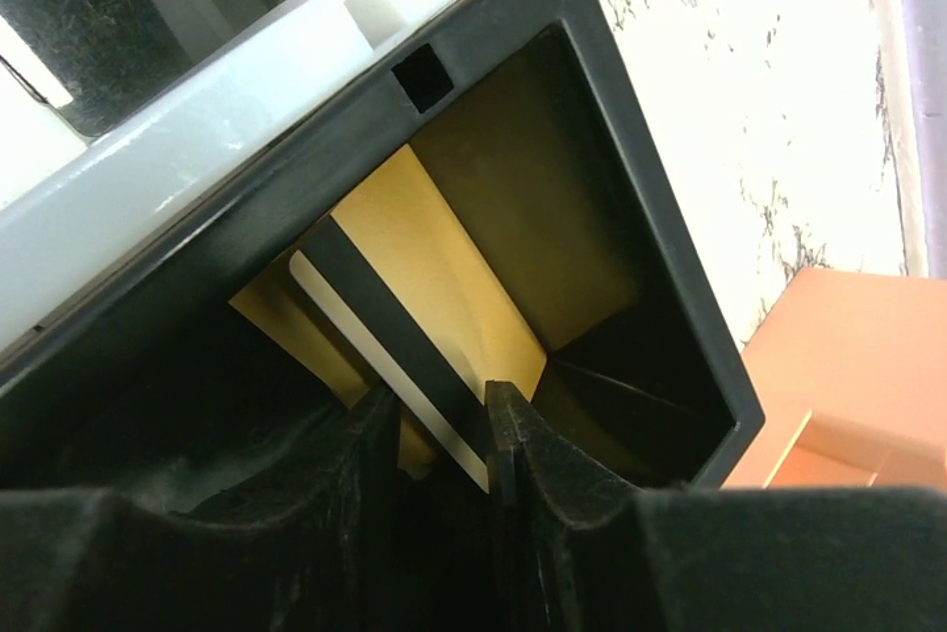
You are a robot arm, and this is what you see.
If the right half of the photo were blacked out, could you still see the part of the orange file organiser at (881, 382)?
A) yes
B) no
B

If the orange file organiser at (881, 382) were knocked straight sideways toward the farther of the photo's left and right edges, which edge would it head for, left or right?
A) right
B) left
B

